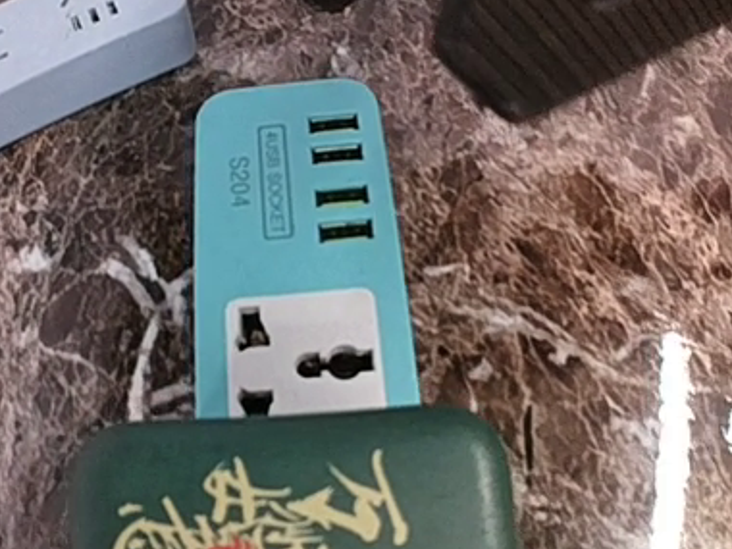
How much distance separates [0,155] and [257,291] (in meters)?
0.120

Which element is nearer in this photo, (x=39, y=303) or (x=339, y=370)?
(x=339, y=370)

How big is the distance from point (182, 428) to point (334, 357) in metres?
0.069

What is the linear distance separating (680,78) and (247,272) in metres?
0.172

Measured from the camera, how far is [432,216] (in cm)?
19.2

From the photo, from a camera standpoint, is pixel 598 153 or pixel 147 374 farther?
pixel 598 153

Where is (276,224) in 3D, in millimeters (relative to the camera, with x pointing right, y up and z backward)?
(-21, 12, -155)

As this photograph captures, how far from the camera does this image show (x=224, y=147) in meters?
0.163

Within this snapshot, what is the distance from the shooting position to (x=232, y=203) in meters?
0.157

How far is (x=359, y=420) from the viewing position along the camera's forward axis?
8.0cm

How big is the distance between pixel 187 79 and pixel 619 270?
0.496 ft

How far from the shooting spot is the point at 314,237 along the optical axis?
154 millimetres

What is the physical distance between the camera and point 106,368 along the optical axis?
0.564ft

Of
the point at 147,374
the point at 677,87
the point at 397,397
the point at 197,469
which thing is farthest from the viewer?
the point at 677,87

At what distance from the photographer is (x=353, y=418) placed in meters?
0.080

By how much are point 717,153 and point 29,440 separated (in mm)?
234

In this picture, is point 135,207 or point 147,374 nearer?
point 147,374

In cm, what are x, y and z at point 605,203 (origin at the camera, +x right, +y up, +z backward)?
(7.4, 2.1, -19.4)

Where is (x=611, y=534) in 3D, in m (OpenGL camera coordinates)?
(0.065, -0.068, -0.157)

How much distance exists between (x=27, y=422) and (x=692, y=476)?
18.5 cm

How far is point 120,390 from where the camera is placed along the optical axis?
0.556 ft

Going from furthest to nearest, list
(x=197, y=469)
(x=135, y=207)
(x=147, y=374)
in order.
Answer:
(x=135, y=207) → (x=147, y=374) → (x=197, y=469)

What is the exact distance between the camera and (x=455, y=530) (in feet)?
0.244
